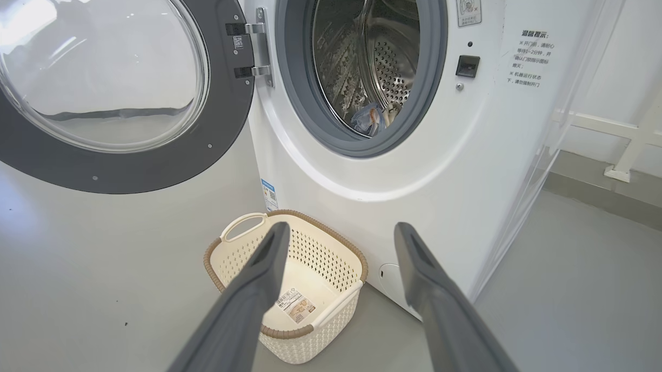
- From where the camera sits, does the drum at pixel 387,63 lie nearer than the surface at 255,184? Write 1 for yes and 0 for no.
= 1
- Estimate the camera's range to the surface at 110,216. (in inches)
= 31.7
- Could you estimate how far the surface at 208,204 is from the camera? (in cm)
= 84.8
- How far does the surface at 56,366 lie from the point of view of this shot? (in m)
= 0.427
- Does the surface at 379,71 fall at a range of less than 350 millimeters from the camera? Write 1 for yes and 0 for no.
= 0
